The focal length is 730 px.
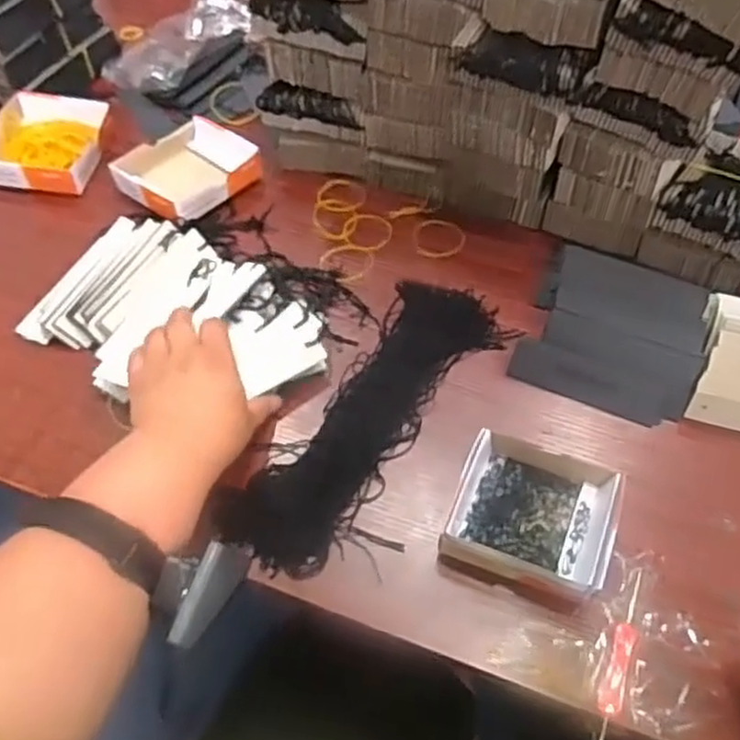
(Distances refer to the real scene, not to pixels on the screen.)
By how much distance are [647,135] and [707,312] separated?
0.526 ft

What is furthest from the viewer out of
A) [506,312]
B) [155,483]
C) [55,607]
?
[506,312]

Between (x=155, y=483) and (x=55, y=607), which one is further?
(x=155, y=483)

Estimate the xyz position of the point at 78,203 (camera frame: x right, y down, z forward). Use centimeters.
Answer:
(-29.1, -16.2, 76.6)

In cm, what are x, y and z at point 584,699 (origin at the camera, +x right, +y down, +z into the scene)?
(14.2, 21.9, 45.7)

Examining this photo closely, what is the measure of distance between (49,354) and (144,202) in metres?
0.18

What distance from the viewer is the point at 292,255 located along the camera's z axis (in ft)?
2.33

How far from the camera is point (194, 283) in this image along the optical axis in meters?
0.65

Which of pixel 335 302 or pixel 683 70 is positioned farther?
pixel 335 302

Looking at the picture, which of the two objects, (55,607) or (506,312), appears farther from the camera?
(506,312)

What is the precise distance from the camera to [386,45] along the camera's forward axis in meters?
0.68

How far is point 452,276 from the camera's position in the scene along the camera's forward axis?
0.69m

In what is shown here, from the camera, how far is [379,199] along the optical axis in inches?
30.23

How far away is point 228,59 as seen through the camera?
88.3 cm

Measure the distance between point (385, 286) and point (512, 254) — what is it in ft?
0.41

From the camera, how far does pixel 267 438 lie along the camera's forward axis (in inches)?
22.99

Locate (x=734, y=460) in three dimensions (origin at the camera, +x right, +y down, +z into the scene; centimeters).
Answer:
(30.7, 7.8, 60.0)

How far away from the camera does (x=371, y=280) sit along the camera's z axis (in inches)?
27.02

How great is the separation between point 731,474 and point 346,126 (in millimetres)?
482

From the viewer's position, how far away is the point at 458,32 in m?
0.63

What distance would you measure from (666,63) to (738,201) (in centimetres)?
14.2

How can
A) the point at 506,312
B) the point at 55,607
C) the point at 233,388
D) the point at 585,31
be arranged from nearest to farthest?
1. the point at 55,607
2. the point at 233,388
3. the point at 585,31
4. the point at 506,312

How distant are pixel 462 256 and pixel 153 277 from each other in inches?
11.11
